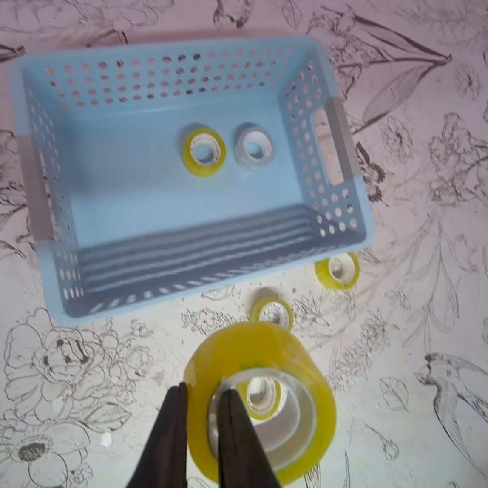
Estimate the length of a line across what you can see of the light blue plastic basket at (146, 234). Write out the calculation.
Real size ≈ 29.5 cm
Opposite edges: (27, 196), (345, 115)
Size in the image = sqrt((345 - 27)^2 + (196 - 115)^2) = 328 px
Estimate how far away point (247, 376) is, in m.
0.088
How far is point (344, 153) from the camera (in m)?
0.280
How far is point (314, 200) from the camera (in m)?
0.332
